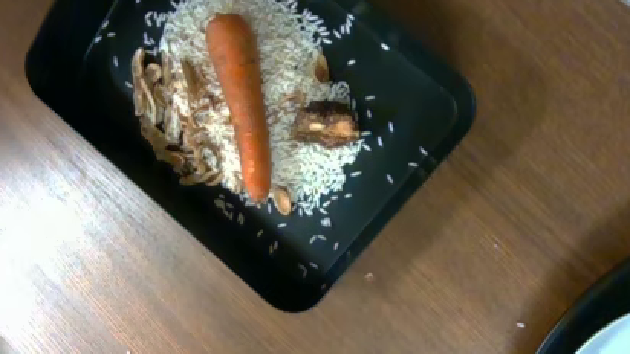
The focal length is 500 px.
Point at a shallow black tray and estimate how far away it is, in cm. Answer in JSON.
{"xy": [95, 26], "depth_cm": 36.9}
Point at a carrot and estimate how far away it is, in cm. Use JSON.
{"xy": [230, 38], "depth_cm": 31.9}
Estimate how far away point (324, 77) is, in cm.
33.3
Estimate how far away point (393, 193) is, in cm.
34.0
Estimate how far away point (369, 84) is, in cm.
33.0
